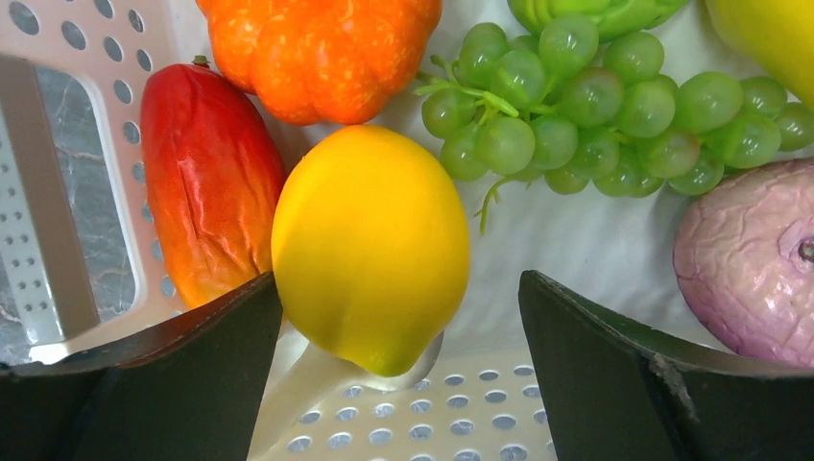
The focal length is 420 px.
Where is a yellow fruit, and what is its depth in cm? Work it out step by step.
Pixel: (371, 230)
Endpoints: (320, 347), (420, 147)
Size in pixels = sqrt((420 - 320)^2 + (347 - 147)^2) = 224 px
Real size: about 6.8 cm
Depth = focal length * real size / size in pixels = 420 * 6.8 / 224 = 12.8 cm
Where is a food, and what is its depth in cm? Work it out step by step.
Pixel: (213, 163)
Endpoints: (147, 196), (280, 158)
Size in pixels = sqrt((280 - 147)^2 + (196 - 158)^2) = 138 px
Real size: about 4.6 cm
Depth = focal length * real size / size in pixels = 420 * 4.6 / 138 = 14.0 cm
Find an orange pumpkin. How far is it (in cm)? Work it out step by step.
Pixel: (323, 55)
Endpoints: (215, 62), (419, 62)
Size in pixels = 419 - 215 = 204 px
Real size: about 6.7 cm
Depth = focal length * real size / size in pixels = 420 * 6.7 / 204 = 13.8 cm
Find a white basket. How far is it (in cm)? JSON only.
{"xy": [591, 239], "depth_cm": 18.4}
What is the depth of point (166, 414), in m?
0.08
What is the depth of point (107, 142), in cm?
13.5
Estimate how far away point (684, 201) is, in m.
0.17
